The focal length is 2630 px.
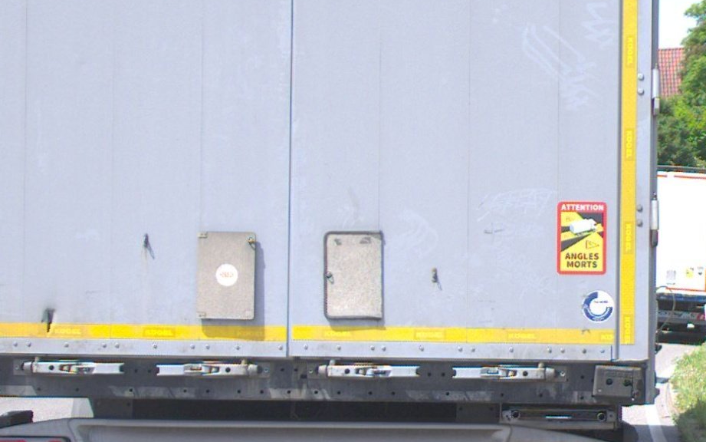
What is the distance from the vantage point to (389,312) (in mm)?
9284

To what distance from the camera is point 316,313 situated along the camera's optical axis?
9.33 meters

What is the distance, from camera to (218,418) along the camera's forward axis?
37.9 ft

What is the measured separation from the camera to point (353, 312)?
9.27 meters

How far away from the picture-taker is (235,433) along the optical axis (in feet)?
37.5

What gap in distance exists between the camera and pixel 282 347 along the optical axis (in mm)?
9043

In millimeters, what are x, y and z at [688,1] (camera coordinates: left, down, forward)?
(-1154, -747, 9015)

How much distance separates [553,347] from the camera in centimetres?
901

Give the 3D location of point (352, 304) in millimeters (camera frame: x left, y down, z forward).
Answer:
(2, 291, 9268)

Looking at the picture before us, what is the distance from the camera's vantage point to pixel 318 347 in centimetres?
904

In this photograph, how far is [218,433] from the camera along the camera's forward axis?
1115 centimetres

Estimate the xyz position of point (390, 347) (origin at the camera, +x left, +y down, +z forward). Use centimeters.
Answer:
(-13, 43, 901)
